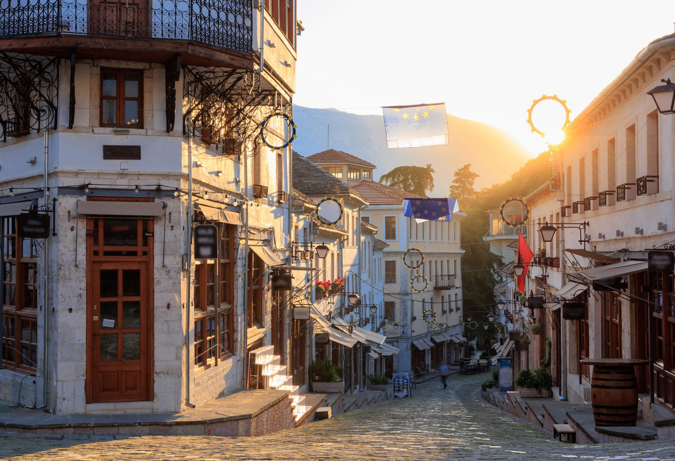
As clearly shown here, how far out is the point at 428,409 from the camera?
24.1 m

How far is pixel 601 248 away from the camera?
17.8 m

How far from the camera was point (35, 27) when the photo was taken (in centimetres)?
1148

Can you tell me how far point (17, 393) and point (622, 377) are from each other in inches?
403

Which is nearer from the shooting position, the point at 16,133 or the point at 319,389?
the point at 16,133

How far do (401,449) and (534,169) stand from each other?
203 ft

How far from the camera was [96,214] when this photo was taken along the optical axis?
11.9 meters

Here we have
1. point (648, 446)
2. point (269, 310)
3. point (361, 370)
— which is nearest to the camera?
point (648, 446)

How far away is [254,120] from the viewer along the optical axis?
16.0 metres

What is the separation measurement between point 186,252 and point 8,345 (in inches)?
161

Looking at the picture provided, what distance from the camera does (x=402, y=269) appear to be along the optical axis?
5225cm

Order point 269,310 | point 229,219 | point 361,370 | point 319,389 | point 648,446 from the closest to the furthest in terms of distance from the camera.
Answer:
point 648,446 → point 229,219 → point 269,310 → point 319,389 → point 361,370

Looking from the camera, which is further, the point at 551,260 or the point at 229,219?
the point at 551,260

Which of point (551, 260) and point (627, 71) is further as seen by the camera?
point (551, 260)

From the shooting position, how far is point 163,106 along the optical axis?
12383 millimetres

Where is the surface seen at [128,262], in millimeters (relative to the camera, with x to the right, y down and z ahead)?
(-3445, 529, 12164)

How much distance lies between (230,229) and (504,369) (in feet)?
74.9

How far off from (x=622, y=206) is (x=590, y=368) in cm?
630

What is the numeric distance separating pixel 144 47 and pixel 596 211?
11939mm

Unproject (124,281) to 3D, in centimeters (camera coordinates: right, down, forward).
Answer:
(-352, 83, 1220)

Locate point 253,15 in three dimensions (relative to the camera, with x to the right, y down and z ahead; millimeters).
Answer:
(-1506, -3870, 13305)

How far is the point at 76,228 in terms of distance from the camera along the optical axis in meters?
11.9

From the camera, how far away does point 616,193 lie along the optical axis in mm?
15797
